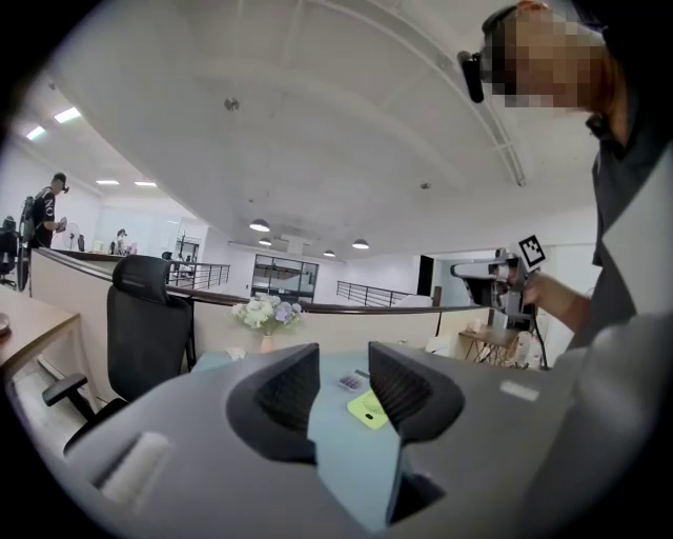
Which object lies further away from the lens, the spot at (359,286) or the spot at (266,163)? Answer: the spot at (359,286)
Which object lies further away from the lens, the spot at (454,199) or the spot at (433,312)? Answer: the spot at (454,199)
Which object lies further away from the lens, the spot at (402,145) or the spot at (384,175)? Answer: the spot at (384,175)
How far apart are the spot at (402,145) and the spot at (454,199) in real space, point to point? Use m. Round it. Answer: about 2.0 m
What's the camera's distance to the spot at (322,263)? Use m. Round it. Answer: about 7.7 m
Kindly provide the distance between the spot at (322,263) and the spot at (433,312). Use m. Round it. Answer: about 6.7 m
Distance, the spot at (384,175) to the spot at (359,286)? Use m. Round it. Answer: about 4.6 m
